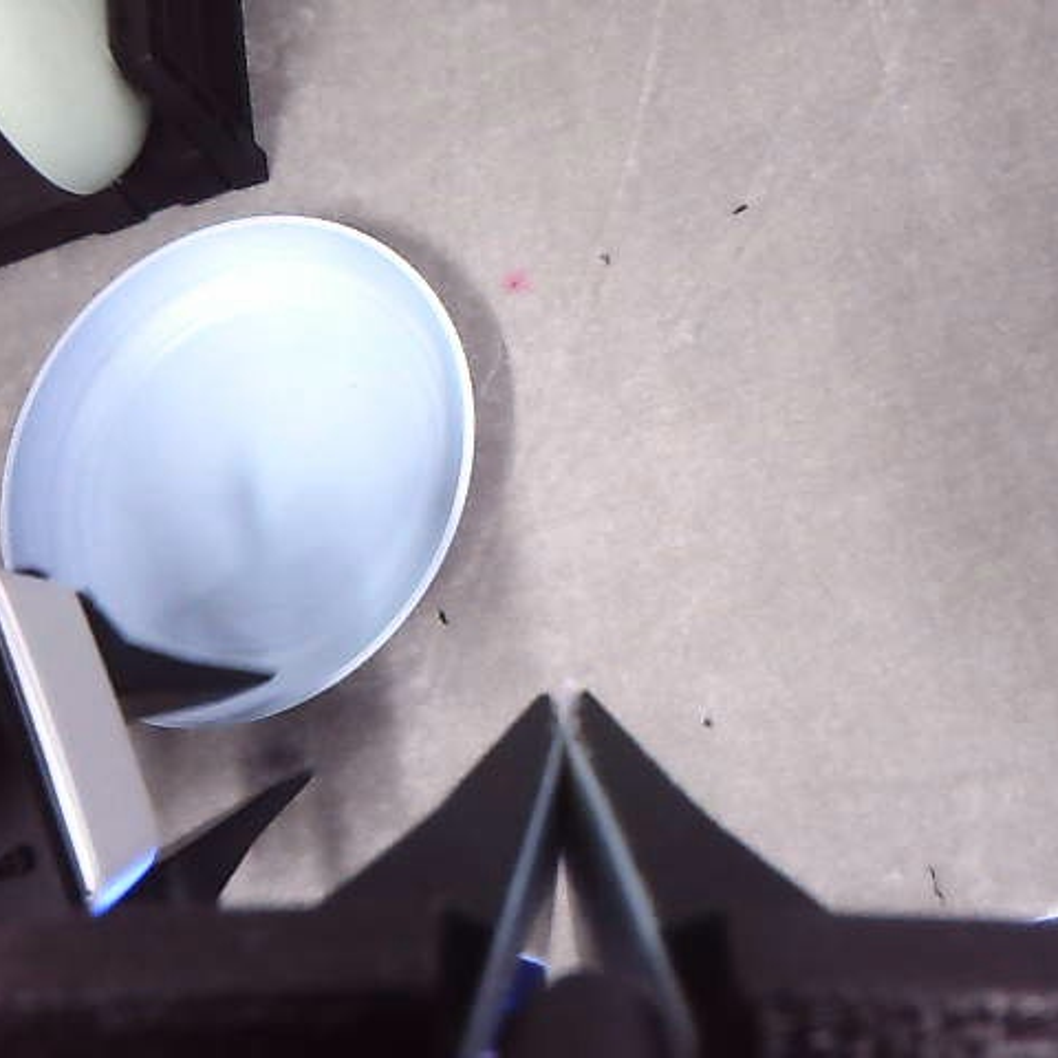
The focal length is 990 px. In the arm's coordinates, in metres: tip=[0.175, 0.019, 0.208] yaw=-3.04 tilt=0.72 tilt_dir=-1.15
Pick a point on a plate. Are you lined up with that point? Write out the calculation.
Plate: pixel (239, 457)
Where the gripper would land if lowered vertically: (726, 793)
Offset right in the image: about -0.189 m
Offset up in the image: about 0.131 m
Image right, in the arm's axes = (cos(yaw), sin(yaw)) = (cos(-3.04), sin(-3.04)) = (-0.995, -0.101)
Image up, in the arm's axes = (-sin(yaw), cos(yaw)) = (0.101, -0.995)
Move = offset right * image right + offset up * image up = -0.189 * (-0.995, -0.101) + 0.131 * (0.101, -0.995) = (0.201, -0.111) m
Target = tip + move = (0.175, 0.019) + (0.201, -0.111) = (0.376, -0.092) m
Length of the move = sqrt(0.201^2 + (-0.111)^2) = 0.230 m
Lined up (within 0.02 m)? 0.230 >= 0.02, so no
